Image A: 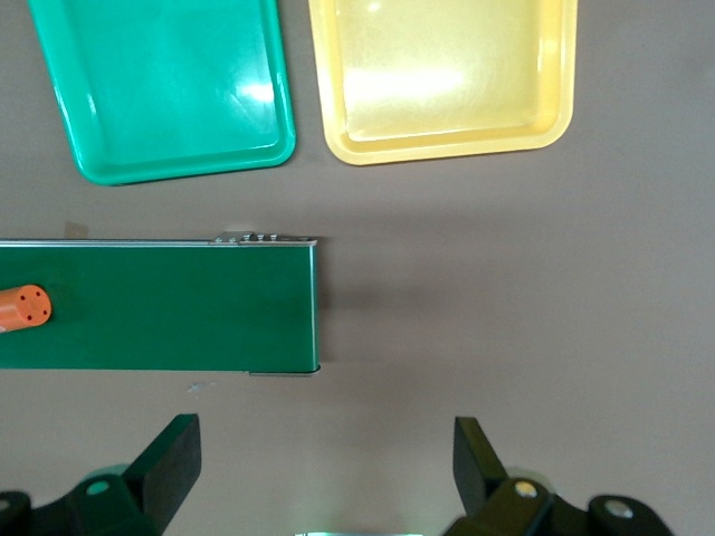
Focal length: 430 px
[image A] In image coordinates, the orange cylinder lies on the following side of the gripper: left.
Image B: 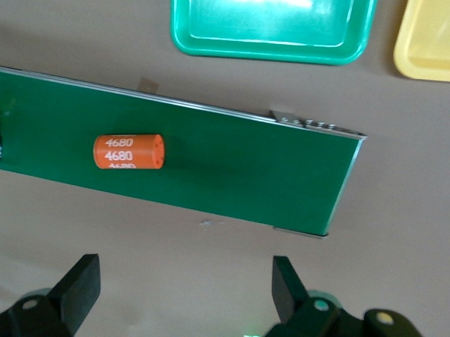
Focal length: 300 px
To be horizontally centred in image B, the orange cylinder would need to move right.
